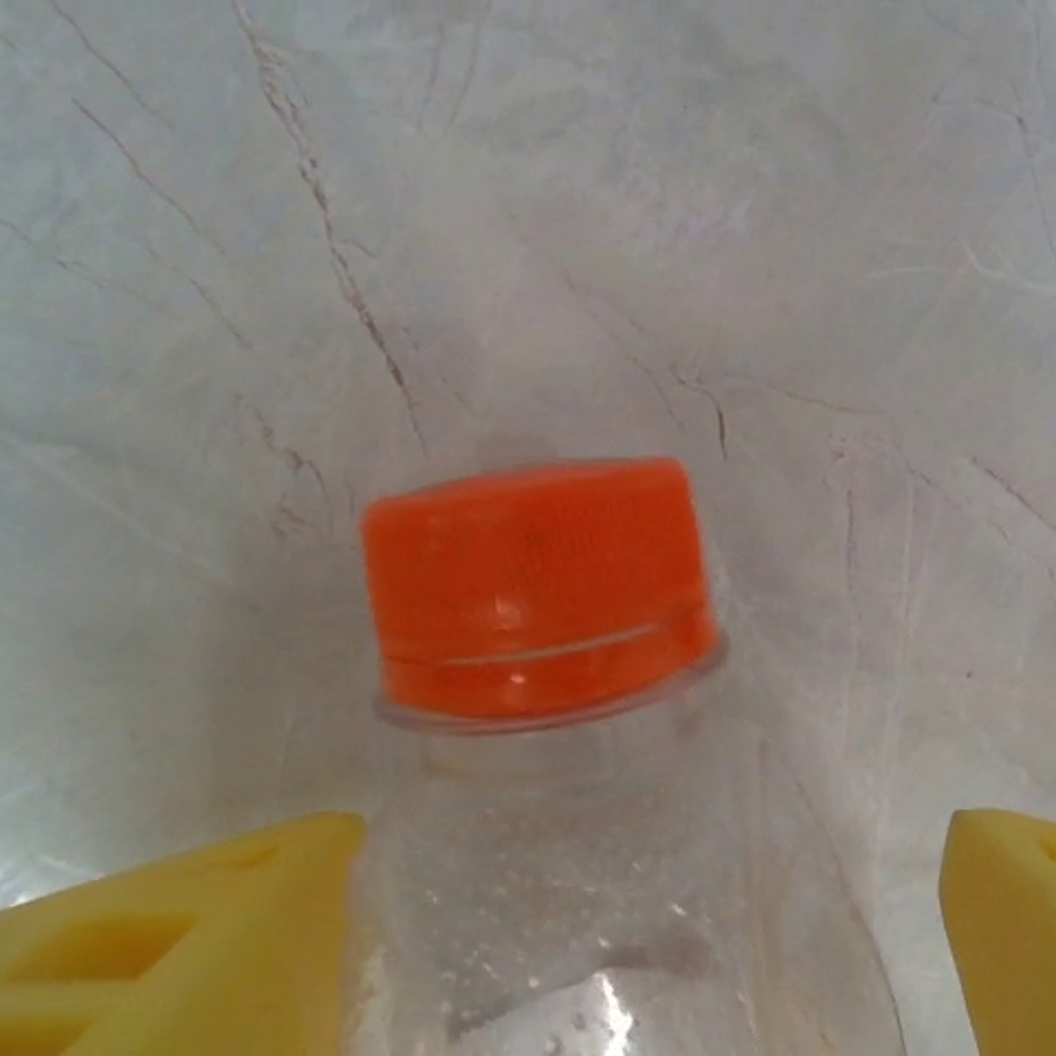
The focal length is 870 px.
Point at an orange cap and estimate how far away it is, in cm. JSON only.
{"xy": [535, 584], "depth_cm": 8.4}
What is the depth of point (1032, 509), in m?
0.13
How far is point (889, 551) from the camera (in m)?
0.12
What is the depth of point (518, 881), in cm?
10.2
